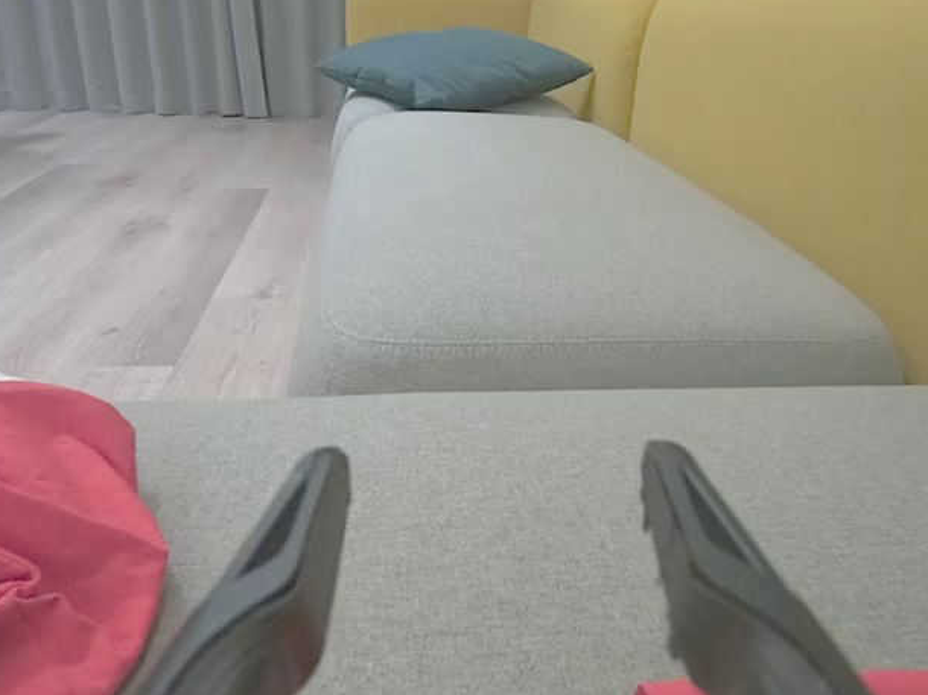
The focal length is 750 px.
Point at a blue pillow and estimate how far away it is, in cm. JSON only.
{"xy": [461, 69], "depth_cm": 160.8}
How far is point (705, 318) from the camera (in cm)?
66.1
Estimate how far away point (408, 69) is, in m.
1.607
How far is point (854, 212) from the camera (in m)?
0.819
